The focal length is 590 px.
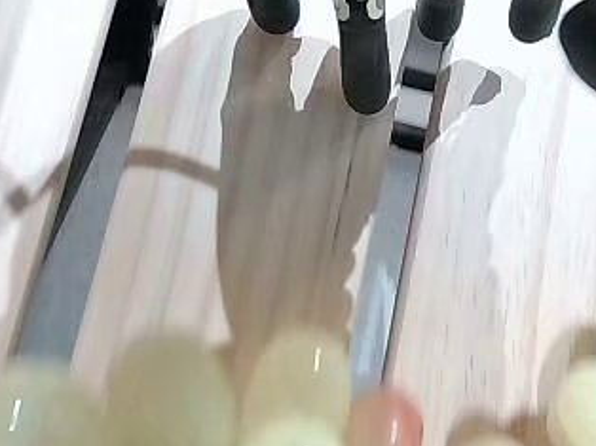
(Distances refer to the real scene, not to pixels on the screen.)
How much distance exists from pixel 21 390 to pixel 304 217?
0.076 m

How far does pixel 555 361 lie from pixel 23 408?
12.5 centimetres

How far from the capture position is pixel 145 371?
0.154 meters

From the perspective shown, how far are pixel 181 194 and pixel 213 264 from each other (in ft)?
0.069

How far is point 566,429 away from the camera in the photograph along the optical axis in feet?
0.445

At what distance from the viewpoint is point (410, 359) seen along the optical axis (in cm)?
15.5

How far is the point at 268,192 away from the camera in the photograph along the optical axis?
17.3 cm

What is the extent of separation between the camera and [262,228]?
0.173m

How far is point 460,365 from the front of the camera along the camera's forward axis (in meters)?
0.155

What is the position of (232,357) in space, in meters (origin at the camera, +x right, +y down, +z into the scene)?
(-0.017, 0.036, 0.171)

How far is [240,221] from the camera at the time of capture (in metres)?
0.171

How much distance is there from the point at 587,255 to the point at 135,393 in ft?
0.405

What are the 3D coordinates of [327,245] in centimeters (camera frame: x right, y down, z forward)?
(0.9, 0.6, 16.9)

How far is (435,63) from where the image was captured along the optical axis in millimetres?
164

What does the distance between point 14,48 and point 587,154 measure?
15.9 centimetres

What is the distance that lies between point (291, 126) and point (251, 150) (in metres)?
0.013

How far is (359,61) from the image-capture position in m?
0.162

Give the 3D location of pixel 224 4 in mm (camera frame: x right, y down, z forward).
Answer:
(-20, -61, 166)
